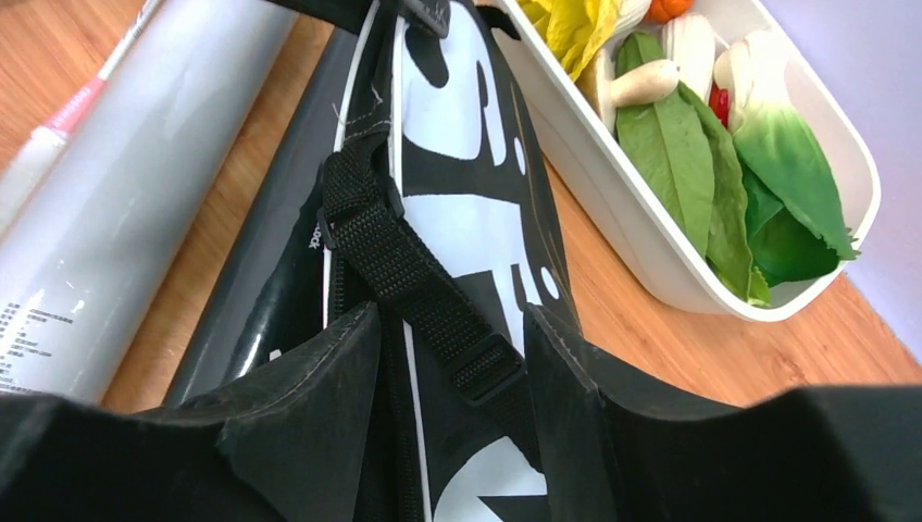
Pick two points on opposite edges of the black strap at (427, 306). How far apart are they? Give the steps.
Actual span ≈ 10.0 cm
Opposite edges: (335, 153), (501, 429)
Span in pixels = √((501 - 335)² + (429 - 153)²) = 322 px
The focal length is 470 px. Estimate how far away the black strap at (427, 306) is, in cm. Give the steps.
Depth = focal length × actual span / span in pixels = 470 × 10.0 / 322 = 14.6 cm
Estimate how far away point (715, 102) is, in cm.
43.3
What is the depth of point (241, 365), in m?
0.211
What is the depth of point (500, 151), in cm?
19.6
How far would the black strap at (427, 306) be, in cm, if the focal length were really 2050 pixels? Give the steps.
Depth = focal length × actual span / span in pixels = 2050 × 10.0 / 322 = 63.7 cm
